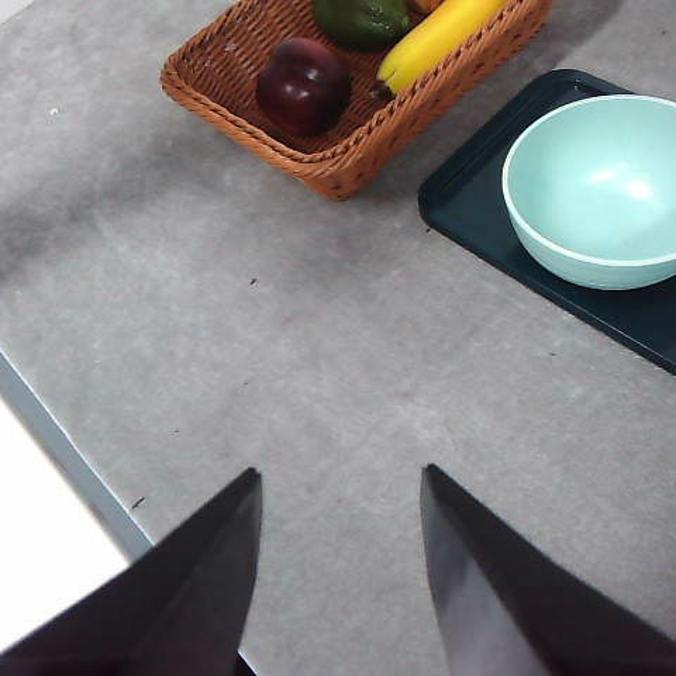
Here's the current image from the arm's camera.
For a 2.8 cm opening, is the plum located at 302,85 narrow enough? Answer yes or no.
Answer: no
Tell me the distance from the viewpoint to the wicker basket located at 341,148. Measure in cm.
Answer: about 38.1 cm
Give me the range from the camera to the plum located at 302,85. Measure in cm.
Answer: about 43.2 cm
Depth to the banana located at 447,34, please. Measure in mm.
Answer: about 429 mm
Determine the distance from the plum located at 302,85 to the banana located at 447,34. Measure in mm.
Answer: about 103 mm
